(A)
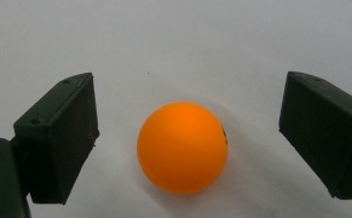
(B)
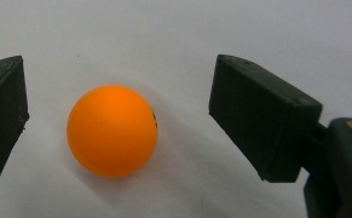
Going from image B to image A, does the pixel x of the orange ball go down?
no

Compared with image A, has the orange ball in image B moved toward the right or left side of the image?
left

